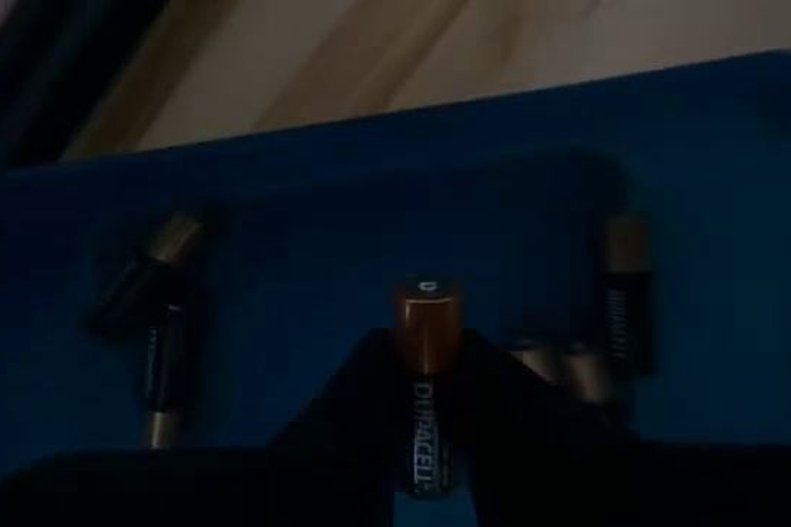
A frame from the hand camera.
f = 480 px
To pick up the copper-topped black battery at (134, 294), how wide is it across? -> Around 1.5 centimeters.
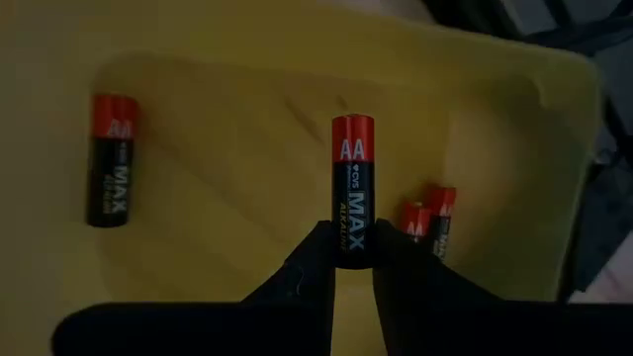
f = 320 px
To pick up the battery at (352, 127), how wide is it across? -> Around 1.2 centimeters.
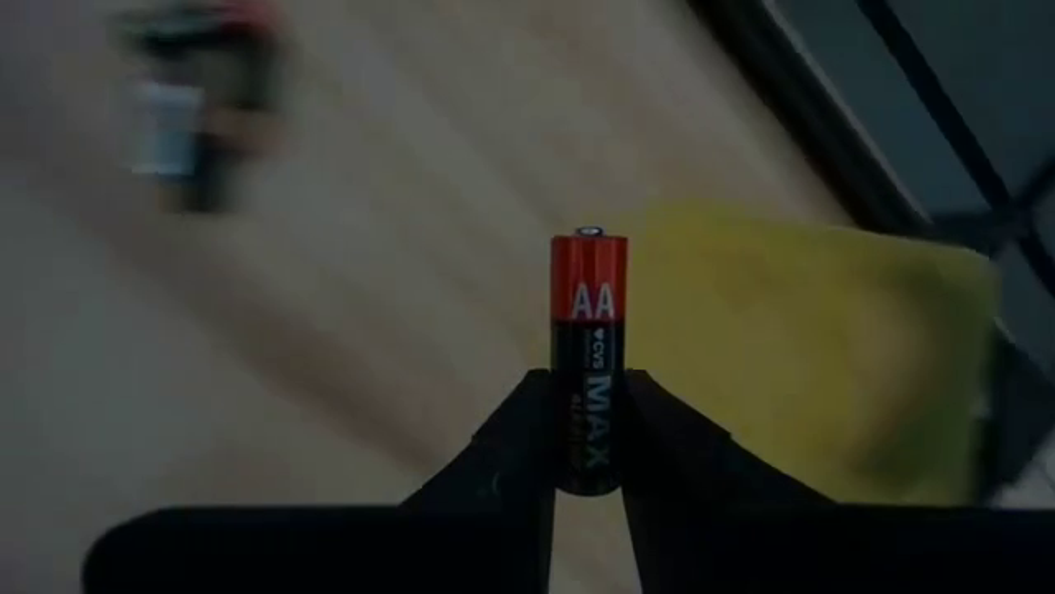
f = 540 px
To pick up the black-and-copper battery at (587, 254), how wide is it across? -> Around 1.3 centimeters.
